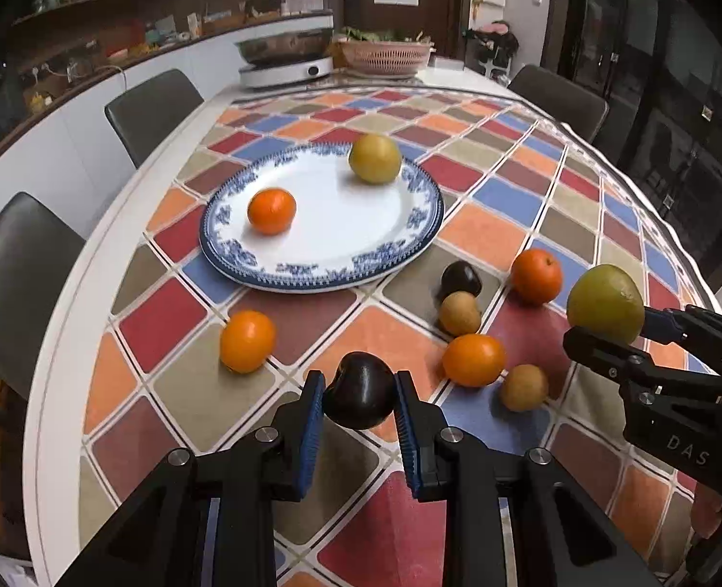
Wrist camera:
depth from camera for the point at column 293, row 165
A: 12in
B: 7in
C: 5in
D: 19in
A
For this image, determine the depth of the point at column 421, row 265.
A: 1in
B: 9in
C: 3in
D: 5in
B
The point at column 247, row 384 is how far from the camera?
A: 4in
B: 6in
C: 2in
D: 3in
B
